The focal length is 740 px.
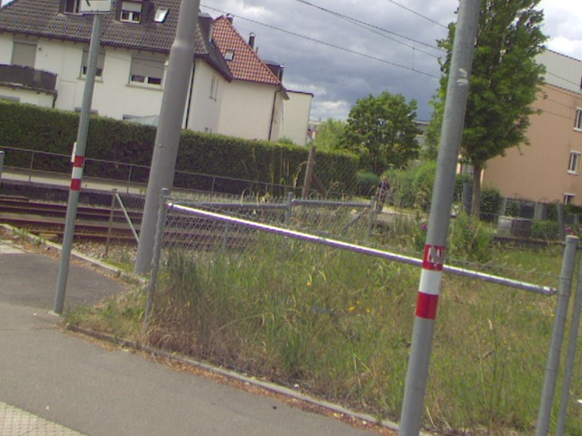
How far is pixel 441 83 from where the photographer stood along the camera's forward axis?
3958cm

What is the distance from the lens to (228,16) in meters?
58.5

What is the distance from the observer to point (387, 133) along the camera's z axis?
2611 inches

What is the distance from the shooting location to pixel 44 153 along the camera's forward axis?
23286 millimetres

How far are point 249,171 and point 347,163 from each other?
525cm

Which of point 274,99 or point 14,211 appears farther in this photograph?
point 274,99

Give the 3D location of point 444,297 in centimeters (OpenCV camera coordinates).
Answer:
(147, 73, 749)

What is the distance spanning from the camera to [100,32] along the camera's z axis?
3634 cm

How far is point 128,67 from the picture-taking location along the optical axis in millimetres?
36336

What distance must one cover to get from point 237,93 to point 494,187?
18293mm

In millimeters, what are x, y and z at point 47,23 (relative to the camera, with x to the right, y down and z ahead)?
(-12385, -9518, 36373)

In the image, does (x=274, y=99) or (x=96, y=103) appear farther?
(x=274, y=99)

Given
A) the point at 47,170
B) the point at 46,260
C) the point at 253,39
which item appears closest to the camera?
the point at 46,260

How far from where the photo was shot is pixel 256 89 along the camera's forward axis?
5141 cm

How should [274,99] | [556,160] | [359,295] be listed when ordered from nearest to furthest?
[359,295] → [556,160] → [274,99]

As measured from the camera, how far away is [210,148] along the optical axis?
2741 centimetres

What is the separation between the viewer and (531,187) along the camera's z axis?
46939 millimetres

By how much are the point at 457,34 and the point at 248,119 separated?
1754 centimetres

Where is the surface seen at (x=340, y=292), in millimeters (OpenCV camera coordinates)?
(420, 623, 6666)

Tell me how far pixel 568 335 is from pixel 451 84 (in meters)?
34.5

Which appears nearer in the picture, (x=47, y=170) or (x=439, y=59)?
(x=47, y=170)

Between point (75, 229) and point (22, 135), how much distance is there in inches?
356

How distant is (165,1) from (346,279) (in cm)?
3463
